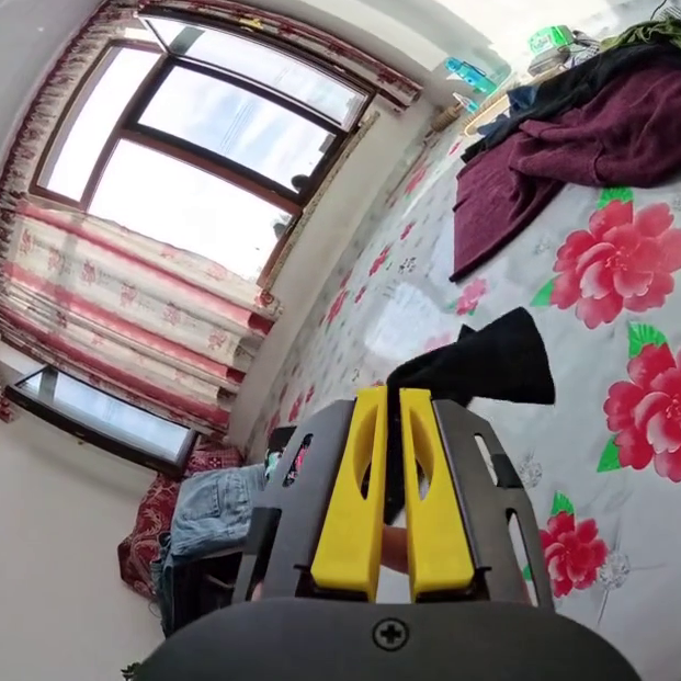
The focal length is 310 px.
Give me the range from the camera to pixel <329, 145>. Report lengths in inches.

Somewhere near 90.5 inches.

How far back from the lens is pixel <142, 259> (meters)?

About 2.002 meters.

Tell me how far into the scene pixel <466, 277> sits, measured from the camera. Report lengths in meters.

Roughly 0.706 meters from the viewpoint.

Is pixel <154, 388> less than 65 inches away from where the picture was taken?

No.

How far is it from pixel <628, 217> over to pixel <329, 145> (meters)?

Looks like 2.466 meters.

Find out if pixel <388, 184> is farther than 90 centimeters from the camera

Yes.

